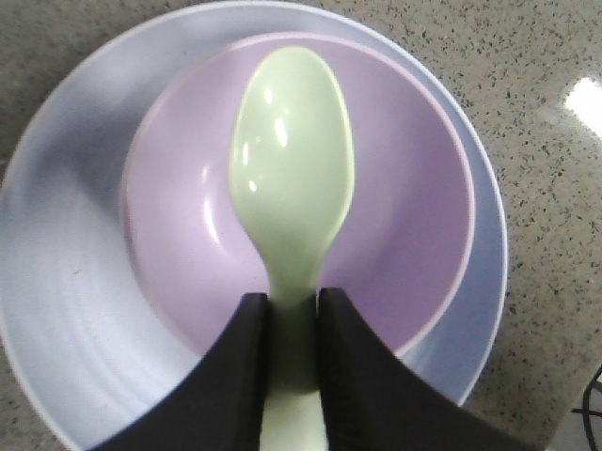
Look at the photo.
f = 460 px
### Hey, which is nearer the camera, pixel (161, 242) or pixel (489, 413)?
pixel (161, 242)

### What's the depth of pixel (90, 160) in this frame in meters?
0.212

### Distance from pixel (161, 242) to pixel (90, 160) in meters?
0.058

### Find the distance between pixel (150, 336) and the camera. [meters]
0.212

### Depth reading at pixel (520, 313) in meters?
0.244

